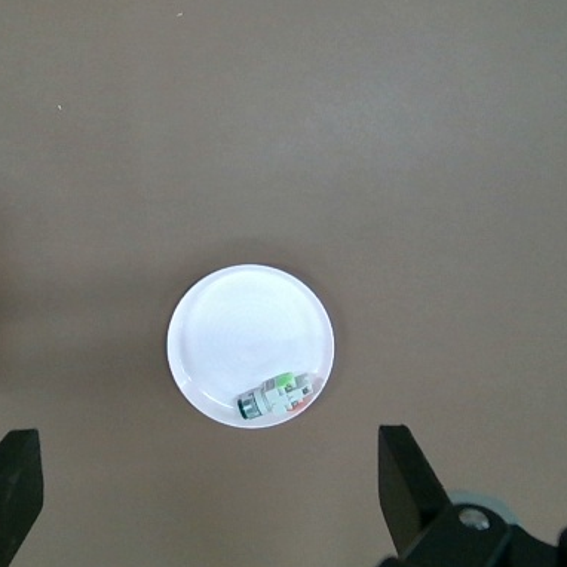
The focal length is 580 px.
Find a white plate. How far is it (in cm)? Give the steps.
Position in the image: (250, 324)
Endpoints: (168, 346), (333, 346)
Span in the image = 333 − 168 = 165 px
True span ≈ 18.3 cm
Depth = focal length × true span / span in the image = 580 × 18.3 / 165 = 64.3 cm
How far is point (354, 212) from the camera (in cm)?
63.2
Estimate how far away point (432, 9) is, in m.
0.611
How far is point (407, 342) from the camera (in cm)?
64.0
